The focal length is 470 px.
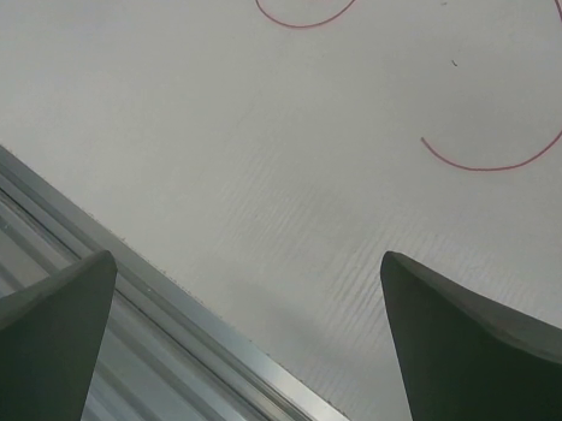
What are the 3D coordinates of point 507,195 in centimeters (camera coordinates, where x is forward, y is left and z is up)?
(28.3, -13.2, 0.9)

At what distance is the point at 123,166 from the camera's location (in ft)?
1.199

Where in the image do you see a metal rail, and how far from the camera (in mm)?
(163,313), 330 mm

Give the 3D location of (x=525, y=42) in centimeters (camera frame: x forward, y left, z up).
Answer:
(30.0, -15.1, 10.4)

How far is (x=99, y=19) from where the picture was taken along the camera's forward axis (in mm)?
407

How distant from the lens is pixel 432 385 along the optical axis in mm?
112

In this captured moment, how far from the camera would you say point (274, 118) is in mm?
337

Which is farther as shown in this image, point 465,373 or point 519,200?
point 519,200

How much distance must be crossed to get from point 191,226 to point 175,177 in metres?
0.042

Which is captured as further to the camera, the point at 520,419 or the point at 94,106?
the point at 94,106

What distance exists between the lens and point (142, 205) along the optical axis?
13.89 inches

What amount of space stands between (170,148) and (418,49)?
7.48 inches

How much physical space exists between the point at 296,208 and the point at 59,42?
28.1 cm

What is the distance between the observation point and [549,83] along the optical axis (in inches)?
11.44

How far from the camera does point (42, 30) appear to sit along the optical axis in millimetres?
426

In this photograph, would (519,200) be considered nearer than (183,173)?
Yes

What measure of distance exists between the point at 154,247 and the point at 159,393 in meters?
0.103

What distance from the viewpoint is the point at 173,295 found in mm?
330
